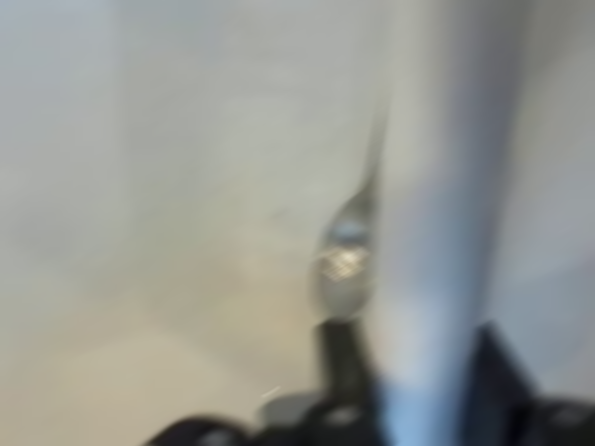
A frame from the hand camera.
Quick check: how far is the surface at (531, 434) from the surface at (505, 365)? 0.024 m
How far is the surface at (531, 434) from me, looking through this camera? 0.125 m
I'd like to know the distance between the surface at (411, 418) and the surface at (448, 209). 0.040 m
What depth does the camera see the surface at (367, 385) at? 0.140 m
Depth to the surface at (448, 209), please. 0.138 m
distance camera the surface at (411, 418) 0.153 m
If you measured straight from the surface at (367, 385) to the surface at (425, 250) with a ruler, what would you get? 0.024 m
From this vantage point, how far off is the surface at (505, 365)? 0.148 m
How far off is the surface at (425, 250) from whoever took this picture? 0.141 m
